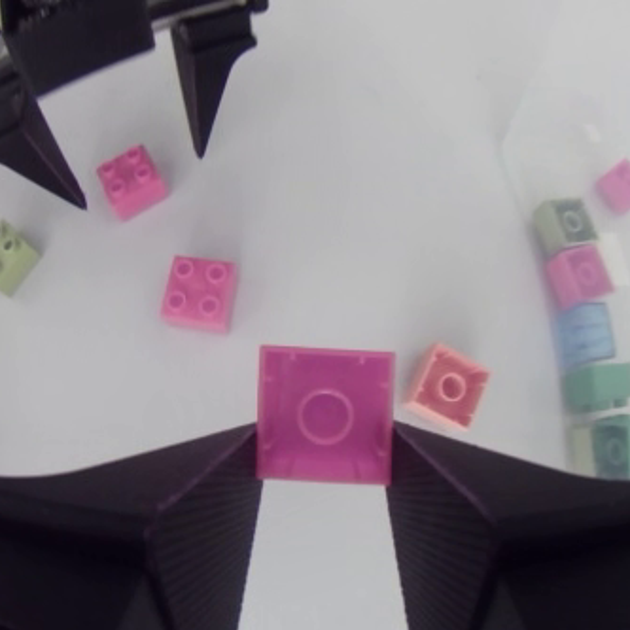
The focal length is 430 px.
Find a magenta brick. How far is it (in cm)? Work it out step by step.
Location: (324, 405)
Edges: (259, 412), (391, 417)
Size in the image = √((391 − 259)² + (417 − 412)²) = 132 px
Physical size ≈ 3.1 cm
Depth = focal length × physical size ÷ size in the image = 430 × 3.1 ÷ 132 = 10.1 cm
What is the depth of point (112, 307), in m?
0.207
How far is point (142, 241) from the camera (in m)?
0.219
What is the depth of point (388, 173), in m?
0.247
